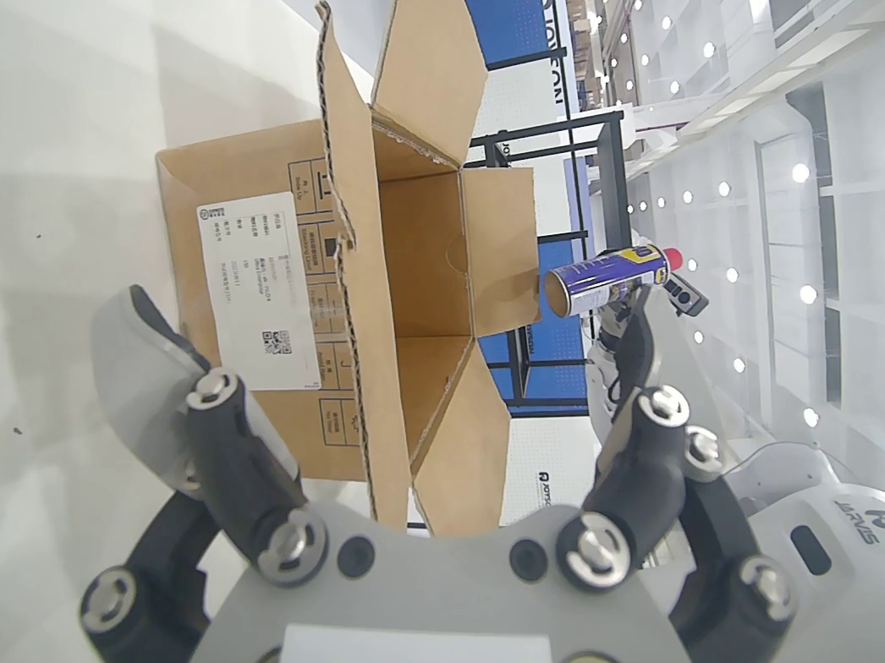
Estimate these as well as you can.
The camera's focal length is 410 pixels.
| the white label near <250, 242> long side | 12.8 centimeters |
